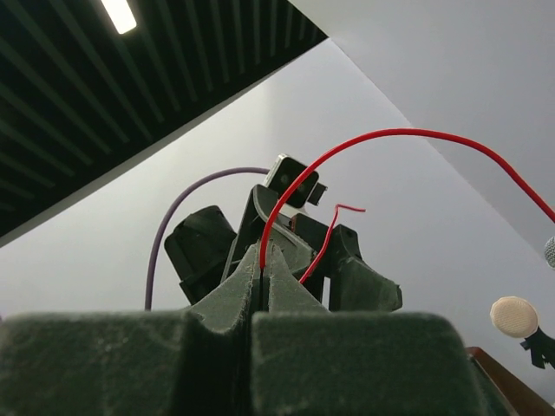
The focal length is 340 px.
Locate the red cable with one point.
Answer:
(408, 132)

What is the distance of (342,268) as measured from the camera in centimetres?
27.0

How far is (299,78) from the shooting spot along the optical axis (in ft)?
2.841

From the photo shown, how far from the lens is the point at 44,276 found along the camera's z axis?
2.357 ft

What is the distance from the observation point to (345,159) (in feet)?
2.647

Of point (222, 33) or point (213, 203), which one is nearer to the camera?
point (213, 203)

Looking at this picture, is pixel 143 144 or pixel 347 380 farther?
pixel 143 144

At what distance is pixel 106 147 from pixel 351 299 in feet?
8.961

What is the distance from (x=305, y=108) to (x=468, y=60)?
36.6 centimetres

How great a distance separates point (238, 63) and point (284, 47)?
1.557 feet

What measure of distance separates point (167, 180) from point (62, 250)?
0.889 ft

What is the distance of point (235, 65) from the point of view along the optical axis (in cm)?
272.4

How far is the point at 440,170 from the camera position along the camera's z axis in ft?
2.631

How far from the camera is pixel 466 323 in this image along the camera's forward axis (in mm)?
708

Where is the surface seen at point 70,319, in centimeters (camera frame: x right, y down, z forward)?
(-2.1, 1.1, 3.4)

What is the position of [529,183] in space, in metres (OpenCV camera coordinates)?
(0.486, -0.052, 0.655)

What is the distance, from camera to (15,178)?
2244 millimetres
